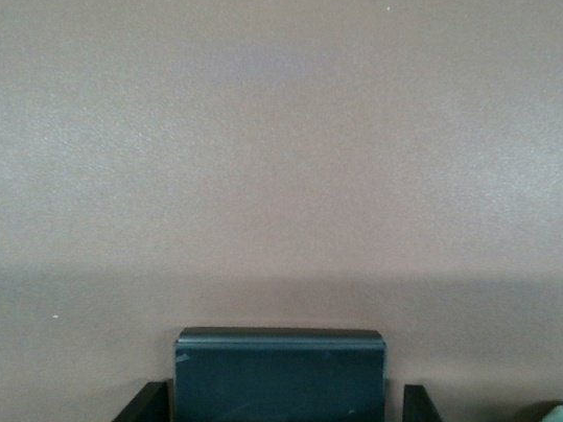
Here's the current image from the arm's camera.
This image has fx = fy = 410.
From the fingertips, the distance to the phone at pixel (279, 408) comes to 1.1 inches.
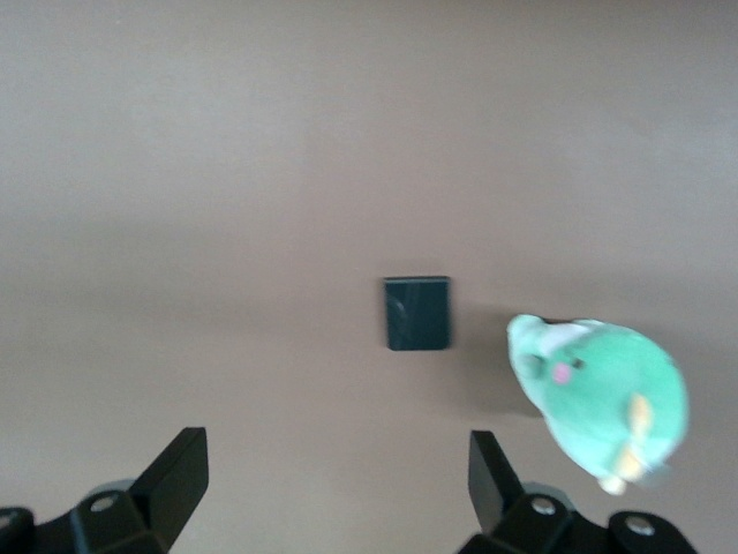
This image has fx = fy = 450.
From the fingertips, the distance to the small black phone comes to 13.9 inches.
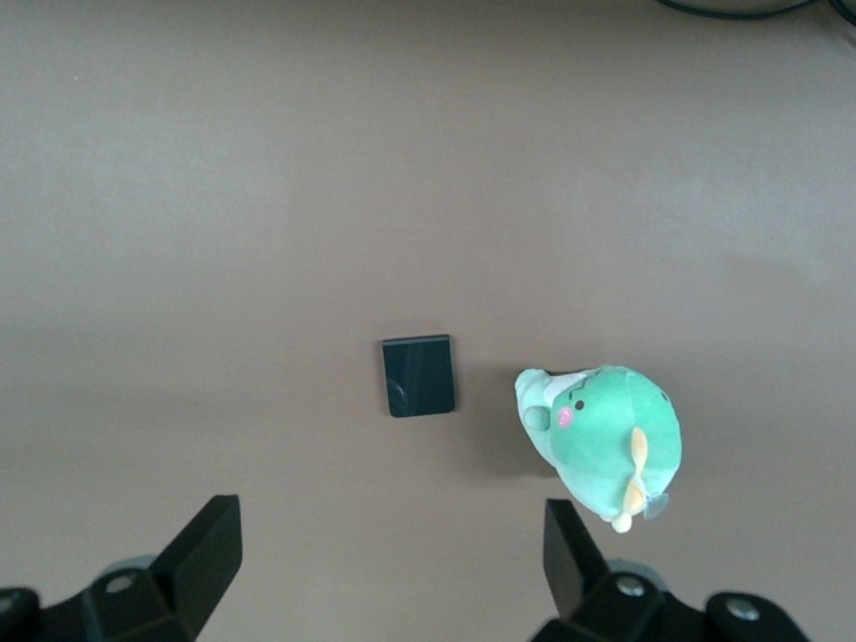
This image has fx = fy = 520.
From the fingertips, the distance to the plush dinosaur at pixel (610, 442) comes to 10.9 inches.
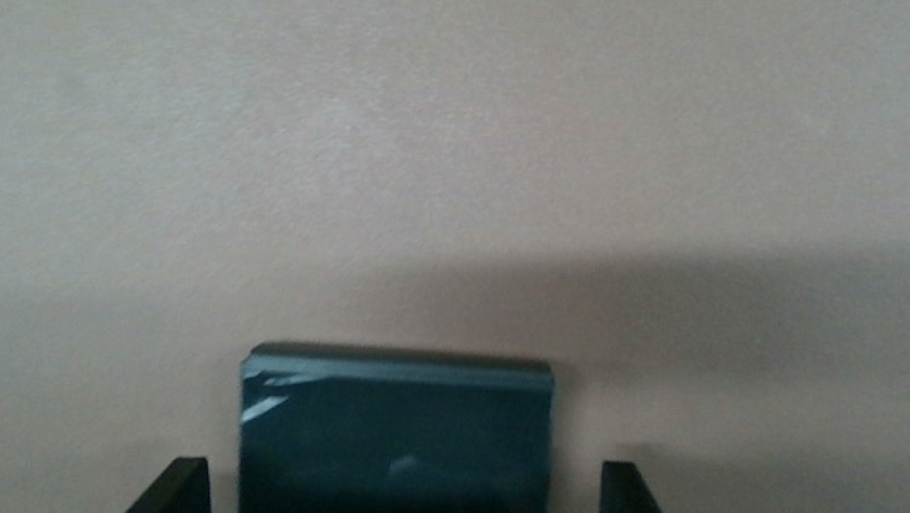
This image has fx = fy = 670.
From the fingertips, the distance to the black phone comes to 0.5 inches.
